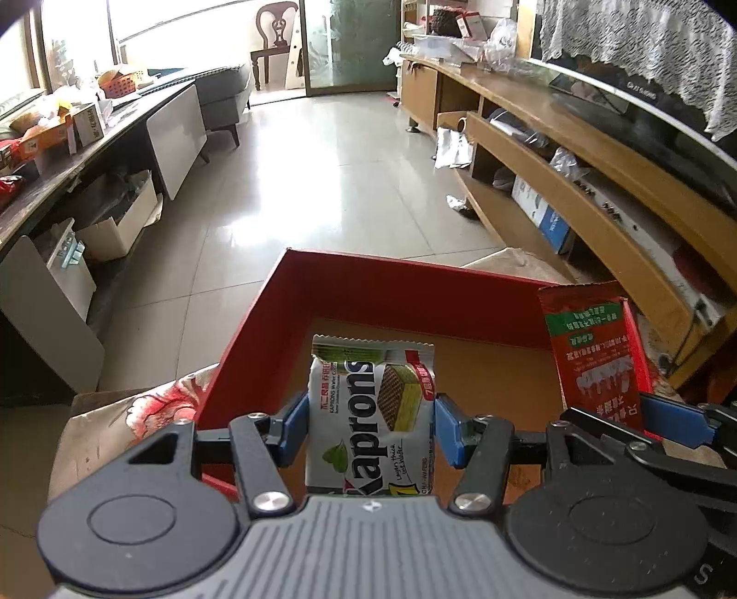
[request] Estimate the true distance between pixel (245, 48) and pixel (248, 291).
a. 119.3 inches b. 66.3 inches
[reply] a.
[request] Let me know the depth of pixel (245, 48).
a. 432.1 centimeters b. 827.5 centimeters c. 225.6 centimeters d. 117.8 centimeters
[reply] c.
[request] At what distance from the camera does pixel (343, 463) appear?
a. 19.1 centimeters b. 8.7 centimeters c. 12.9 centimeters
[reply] c.
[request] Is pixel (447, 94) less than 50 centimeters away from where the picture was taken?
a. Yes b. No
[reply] b.
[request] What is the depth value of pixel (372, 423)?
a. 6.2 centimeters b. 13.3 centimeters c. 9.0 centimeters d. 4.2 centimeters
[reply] b.
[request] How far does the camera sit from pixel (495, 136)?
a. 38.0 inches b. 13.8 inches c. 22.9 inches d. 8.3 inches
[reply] c.
